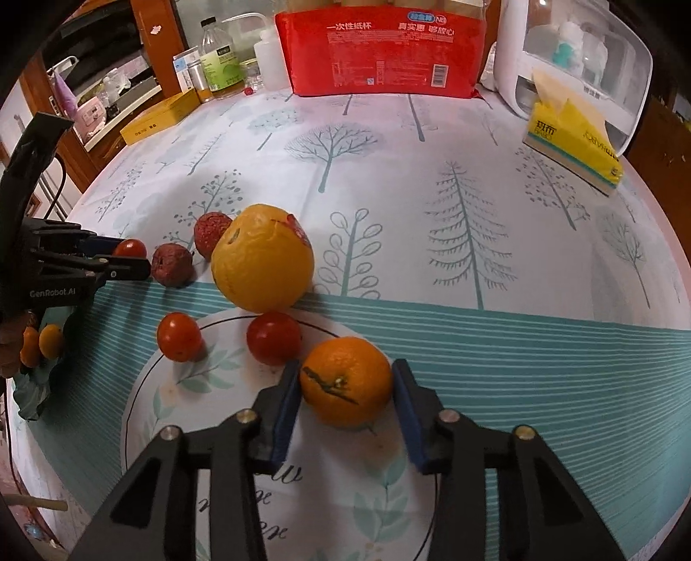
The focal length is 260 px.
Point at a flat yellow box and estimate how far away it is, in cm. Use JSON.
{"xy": [160, 117], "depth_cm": 32.7}
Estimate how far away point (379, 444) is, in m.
0.111
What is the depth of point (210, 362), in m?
0.135
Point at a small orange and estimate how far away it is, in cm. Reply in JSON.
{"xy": [347, 381], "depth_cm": 9.7}
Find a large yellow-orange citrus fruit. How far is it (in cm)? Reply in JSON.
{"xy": [264, 258], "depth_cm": 11.0}
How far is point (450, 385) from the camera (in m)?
0.121
